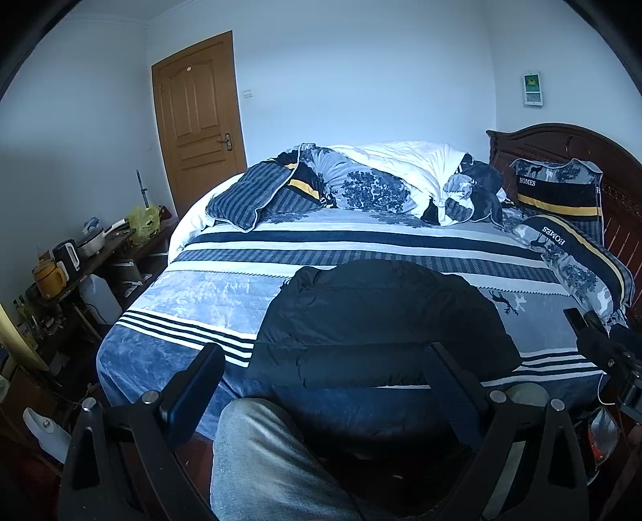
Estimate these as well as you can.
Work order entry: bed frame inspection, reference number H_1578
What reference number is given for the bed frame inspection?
H_1578

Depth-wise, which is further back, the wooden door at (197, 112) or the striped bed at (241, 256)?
wooden door

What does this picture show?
It shows a bedroom with a large bed in blue and white striped bedding, a black padded item on top, a wooden door, a cluttered desk, and a gripper and a person's jeans-clad leg in front.

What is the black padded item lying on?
It is lying on the bed with the striped blue and white cover.

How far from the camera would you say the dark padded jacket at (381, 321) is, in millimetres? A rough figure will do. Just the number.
423

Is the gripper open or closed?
It is open.

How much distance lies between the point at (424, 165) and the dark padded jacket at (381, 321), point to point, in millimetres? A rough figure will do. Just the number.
960

